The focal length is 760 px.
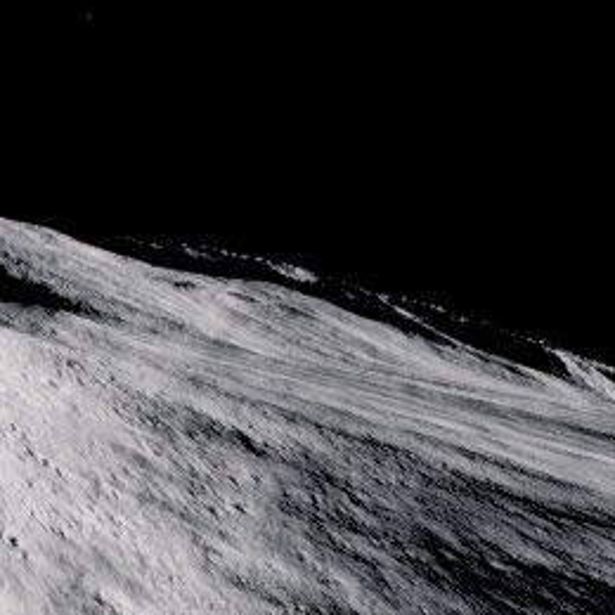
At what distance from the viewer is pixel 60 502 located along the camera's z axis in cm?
3937

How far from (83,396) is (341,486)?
2388cm

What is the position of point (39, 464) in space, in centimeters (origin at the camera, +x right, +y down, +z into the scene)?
(-1616, 960, 4283)

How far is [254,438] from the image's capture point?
72.0 metres

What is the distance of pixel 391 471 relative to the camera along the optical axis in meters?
75.3

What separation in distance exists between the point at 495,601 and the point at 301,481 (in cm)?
1905

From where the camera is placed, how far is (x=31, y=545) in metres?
33.3

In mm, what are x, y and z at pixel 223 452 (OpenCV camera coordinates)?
(-7396, 12991, 63856)

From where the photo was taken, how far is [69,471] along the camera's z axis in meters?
44.4

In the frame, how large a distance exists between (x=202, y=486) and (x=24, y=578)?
78.6 feet

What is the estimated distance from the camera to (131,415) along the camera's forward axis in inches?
2501

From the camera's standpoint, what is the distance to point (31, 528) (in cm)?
3480

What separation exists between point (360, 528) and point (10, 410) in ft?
90.5

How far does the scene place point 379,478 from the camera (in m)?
71.7

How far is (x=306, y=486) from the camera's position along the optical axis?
6293cm

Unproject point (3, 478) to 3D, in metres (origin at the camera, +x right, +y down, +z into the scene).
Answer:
(-16.44, 9.38, 38.15)

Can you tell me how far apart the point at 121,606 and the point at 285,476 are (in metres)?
31.6

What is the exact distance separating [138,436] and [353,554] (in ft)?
63.5
